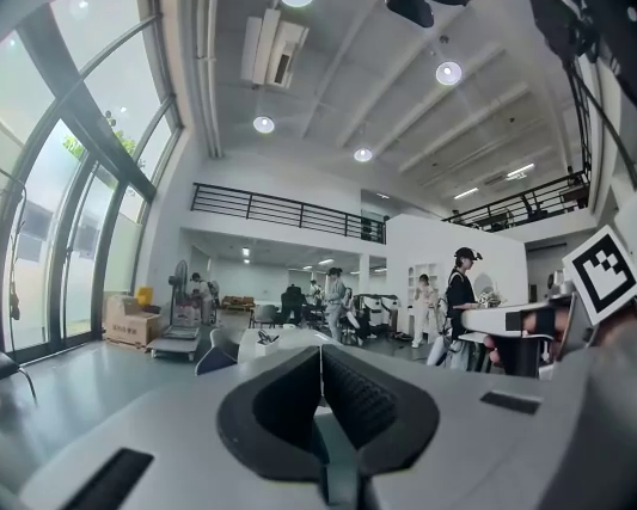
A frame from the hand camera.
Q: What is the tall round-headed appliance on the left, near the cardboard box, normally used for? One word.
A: Cooling
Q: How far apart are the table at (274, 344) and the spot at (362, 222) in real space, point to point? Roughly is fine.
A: Roughly 5.6 m
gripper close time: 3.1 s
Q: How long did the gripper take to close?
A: 3.1 s
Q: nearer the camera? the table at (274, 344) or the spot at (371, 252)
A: The table at (274, 344)
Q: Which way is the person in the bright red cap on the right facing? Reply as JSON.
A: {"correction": "the cap is black, not red", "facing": "right"}
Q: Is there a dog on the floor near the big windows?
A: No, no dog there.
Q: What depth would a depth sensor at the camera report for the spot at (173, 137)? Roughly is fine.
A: Roughly 3.0 m
